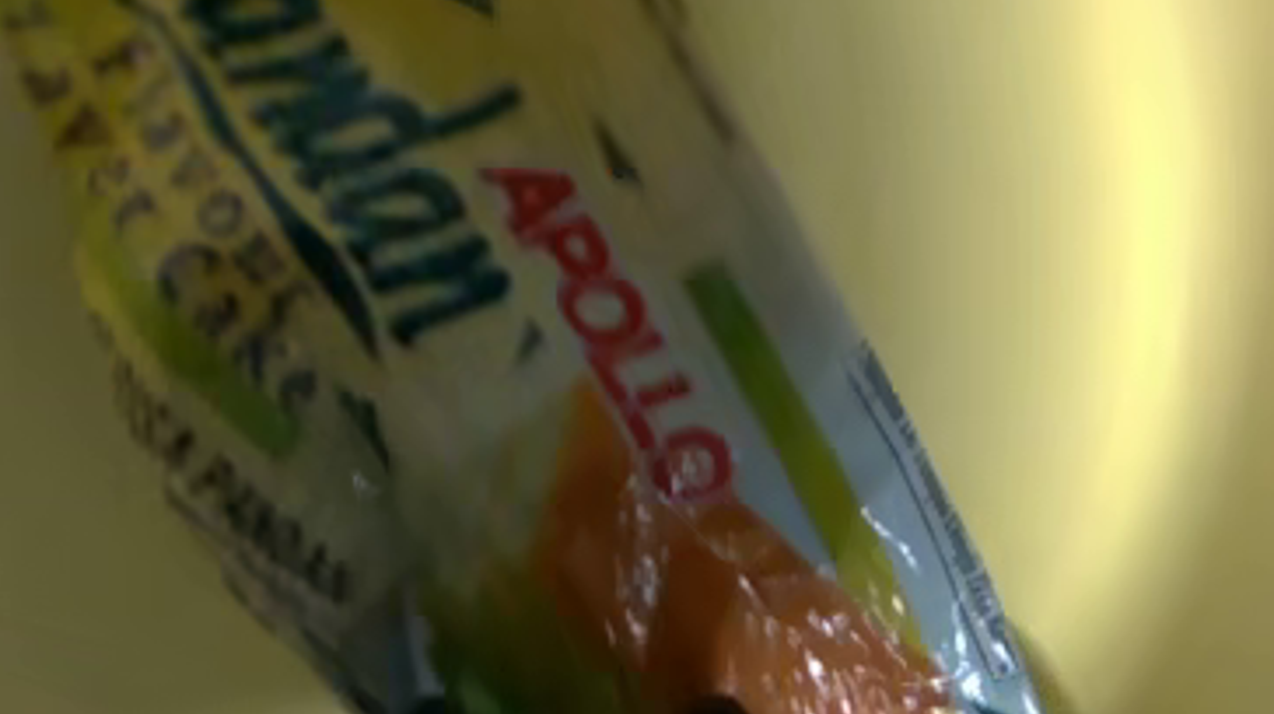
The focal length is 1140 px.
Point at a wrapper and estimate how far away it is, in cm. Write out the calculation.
Pixel: (505, 390)
Opposite edges: (176, 504), (764, 177)
Span in the image = sqrt((764 - 176)^2 + (504 - 177)^2) = 673 px
Physical span ≈ 5.1 cm
Distance = focal length * physical span / span in the image = 1140 * 5.1 / 673 = 8.6 cm
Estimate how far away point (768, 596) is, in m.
0.086
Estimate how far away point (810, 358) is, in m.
0.088
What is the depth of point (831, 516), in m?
0.088
